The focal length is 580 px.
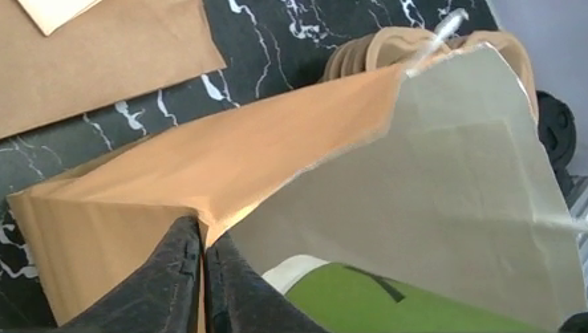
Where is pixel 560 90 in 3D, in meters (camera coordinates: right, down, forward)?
(0.305, -0.088, 0.710)

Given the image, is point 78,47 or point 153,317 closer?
point 153,317

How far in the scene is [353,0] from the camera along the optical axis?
0.531 meters

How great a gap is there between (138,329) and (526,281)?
0.588 feet

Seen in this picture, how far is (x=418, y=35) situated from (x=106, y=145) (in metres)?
0.251

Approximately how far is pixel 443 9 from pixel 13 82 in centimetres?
44.3

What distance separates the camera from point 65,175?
0.359 metres

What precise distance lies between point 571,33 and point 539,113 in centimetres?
12.7

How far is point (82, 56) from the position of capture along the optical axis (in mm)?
332

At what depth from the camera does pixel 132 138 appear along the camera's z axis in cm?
39.7

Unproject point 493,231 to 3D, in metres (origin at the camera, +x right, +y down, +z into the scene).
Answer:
(0.073, 0.024, 0.226)

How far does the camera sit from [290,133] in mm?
177

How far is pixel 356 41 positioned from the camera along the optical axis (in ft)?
1.460

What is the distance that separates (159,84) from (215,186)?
0.229 m

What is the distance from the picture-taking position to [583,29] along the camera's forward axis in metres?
0.652

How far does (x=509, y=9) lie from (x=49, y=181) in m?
0.551

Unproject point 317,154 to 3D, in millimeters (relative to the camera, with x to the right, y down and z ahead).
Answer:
(6, -3, 159)

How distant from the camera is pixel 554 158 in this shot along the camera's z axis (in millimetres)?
594

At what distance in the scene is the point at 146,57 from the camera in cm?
35.6
